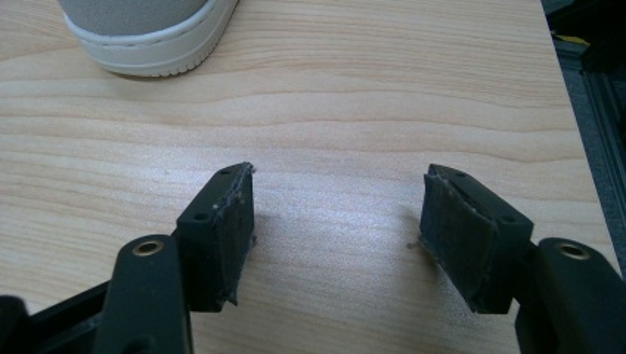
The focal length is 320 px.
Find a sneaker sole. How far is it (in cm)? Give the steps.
Pixel: (161, 53)
Opposite edges: (85, 49), (221, 34)
Apparent size = √((221 - 85)² + (49 - 34)²) = 137 px
True size ≈ 5.4 cm
Depth = focal length · true size / apparent size = 320 · 5.4 / 137 = 12.6 cm
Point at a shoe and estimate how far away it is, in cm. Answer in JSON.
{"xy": [143, 37], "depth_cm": 11.9}
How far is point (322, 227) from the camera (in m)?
0.107
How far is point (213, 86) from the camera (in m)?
0.137
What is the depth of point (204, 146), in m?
0.122
